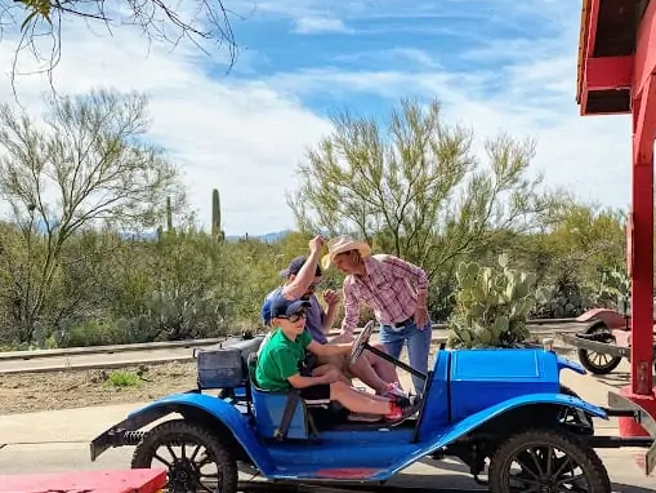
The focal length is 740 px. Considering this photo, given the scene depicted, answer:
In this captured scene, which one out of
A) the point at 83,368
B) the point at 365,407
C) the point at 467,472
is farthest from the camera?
the point at 83,368

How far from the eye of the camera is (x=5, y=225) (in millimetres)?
15472

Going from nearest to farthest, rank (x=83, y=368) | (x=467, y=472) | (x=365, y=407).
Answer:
1. (x=365, y=407)
2. (x=467, y=472)
3. (x=83, y=368)

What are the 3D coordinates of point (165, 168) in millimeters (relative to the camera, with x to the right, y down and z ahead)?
(-3440, -1650, 16155)

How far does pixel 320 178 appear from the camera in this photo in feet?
51.3

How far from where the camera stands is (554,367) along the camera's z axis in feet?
14.4

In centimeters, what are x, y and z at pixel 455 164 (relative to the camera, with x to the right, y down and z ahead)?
(268, -171, 1548)

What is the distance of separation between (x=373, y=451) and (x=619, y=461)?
7.01 ft

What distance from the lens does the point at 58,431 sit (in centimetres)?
707

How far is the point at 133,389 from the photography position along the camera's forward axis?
9077 millimetres

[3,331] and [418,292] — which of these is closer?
[418,292]

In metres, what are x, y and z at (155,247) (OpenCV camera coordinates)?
(-3.61, 0.02, 15.87)

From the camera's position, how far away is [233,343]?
5182 millimetres

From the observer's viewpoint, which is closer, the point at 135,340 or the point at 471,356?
the point at 471,356

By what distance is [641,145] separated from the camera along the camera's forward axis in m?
5.41

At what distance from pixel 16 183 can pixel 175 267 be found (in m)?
3.51

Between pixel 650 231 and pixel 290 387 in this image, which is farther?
pixel 650 231

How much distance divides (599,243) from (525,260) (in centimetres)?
214

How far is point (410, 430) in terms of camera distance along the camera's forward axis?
4438mm

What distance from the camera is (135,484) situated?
177 cm

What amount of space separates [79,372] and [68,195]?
6.19 metres

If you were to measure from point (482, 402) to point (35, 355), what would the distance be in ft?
30.8

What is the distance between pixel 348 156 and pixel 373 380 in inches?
432
